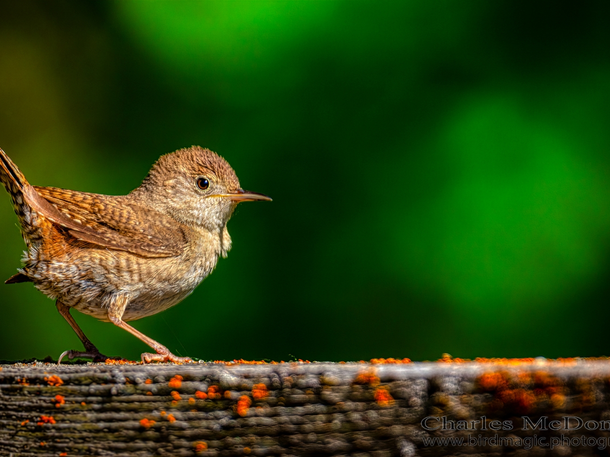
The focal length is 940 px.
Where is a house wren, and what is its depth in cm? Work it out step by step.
Position in the image: (124, 238)
Endpoints: (29, 245), (270, 199)
Span in pixels = sqrt((270 - 29)^2 + (245 - 199)^2) = 245 px
Actual span ≈ 7.2 cm
Distance = focal length * actual span / span in pixels = 940 * 7.2 / 245 = 27.6 cm
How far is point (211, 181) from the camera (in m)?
0.311
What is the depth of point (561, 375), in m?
0.153
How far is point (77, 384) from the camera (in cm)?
16.0
